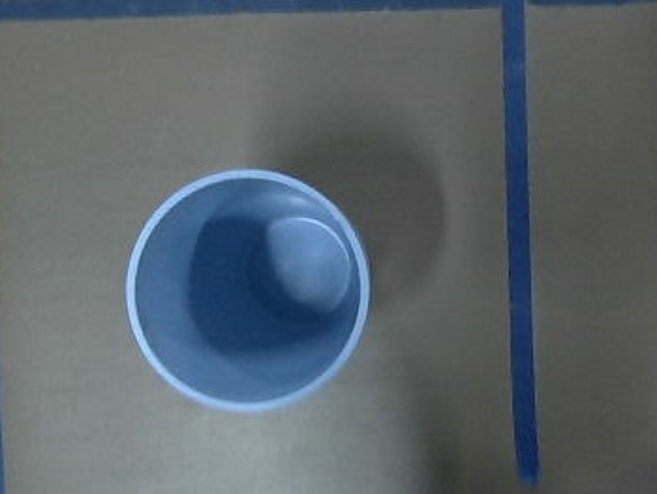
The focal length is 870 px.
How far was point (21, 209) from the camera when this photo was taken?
0.41 metres

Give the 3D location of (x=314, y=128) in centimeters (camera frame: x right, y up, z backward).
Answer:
(-0.6, 5.2, -38.7)

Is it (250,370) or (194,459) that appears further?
(194,459)

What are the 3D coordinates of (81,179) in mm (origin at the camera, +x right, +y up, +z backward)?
(-108, 30, -401)

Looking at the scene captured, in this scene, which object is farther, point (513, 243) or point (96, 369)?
point (96, 369)

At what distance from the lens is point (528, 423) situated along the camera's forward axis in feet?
1.25

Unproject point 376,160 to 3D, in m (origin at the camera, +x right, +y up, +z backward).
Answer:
(0.021, 0.038, -0.384)

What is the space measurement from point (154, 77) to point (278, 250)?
0.306 ft

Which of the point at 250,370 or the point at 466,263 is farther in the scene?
the point at 466,263

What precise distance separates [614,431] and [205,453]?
18.4 centimetres

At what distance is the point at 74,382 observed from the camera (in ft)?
1.34

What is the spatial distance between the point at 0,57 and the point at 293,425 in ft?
0.68

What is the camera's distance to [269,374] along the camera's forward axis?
1.077 ft

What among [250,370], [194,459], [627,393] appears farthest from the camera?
[194,459]

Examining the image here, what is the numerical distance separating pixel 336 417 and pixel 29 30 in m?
0.22

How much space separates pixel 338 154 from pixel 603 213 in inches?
4.72

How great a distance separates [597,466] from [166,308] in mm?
202

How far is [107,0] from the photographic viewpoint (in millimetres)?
395

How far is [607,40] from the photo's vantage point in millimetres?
367

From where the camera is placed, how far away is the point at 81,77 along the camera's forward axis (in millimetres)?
399

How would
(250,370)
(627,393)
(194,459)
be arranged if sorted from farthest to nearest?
(194,459) → (627,393) → (250,370)

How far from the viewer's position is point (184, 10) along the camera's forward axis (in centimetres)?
39.1

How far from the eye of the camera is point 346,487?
0.39 metres
